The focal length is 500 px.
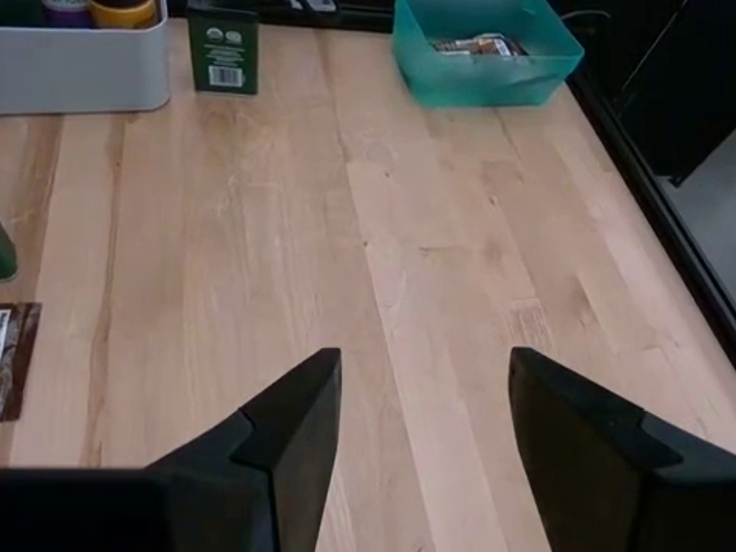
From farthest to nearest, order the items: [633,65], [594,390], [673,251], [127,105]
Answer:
[633,65], [673,251], [127,105], [594,390]

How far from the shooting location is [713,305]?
1.424ft

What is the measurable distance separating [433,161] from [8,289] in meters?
0.359

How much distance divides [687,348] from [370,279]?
0.279 metres

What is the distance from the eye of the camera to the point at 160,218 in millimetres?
389

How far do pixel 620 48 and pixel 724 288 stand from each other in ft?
3.916

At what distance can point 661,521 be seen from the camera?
56mm

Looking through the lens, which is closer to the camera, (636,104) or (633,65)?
(633,65)

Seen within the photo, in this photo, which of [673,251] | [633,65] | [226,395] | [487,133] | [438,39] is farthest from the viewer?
[633,65]

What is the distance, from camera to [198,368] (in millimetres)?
331

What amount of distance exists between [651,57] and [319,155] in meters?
1.368

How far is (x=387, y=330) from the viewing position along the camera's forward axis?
374mm

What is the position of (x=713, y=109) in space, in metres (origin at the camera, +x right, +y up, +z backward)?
(1.131, 0.547, -1.598)

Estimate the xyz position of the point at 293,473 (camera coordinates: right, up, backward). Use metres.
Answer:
(-0.010, -0.027, -0.067)

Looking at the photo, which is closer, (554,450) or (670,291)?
(554,450)

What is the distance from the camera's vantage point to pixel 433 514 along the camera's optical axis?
12.18 inches

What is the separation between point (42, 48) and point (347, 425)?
1.154 feet

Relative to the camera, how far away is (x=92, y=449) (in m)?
0.293

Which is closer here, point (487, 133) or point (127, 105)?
point (127, 105)

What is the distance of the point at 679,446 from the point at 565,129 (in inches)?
21.83

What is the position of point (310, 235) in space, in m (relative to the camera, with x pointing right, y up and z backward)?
(-0.047, 0.033, -0.407)

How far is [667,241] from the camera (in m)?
0.478

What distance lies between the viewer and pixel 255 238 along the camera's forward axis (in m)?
0.395
